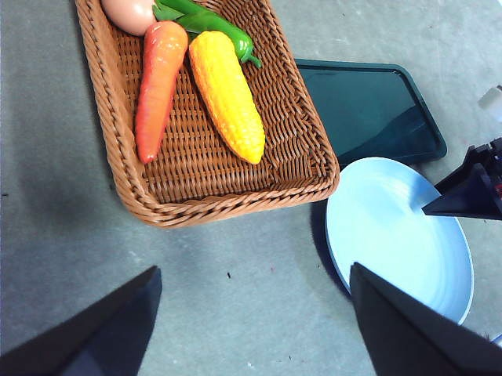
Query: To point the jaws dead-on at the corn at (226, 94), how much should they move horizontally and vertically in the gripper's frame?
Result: left: 0.029 metres, up: 0.038 metres
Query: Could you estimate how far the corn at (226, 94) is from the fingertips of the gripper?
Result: 0.235 metres
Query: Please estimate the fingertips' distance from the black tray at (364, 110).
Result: 0.419 metres
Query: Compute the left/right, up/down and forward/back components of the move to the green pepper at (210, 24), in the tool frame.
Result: left: 0.049 metres, up: 0.100 metres, forward: 0.301 metres
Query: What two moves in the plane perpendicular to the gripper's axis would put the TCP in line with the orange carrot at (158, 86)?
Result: left: 0.088 metres, up: 0.045 metres
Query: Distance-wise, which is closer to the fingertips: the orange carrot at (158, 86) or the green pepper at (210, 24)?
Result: the orange carrot
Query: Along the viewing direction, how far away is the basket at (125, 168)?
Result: 0.247 metres
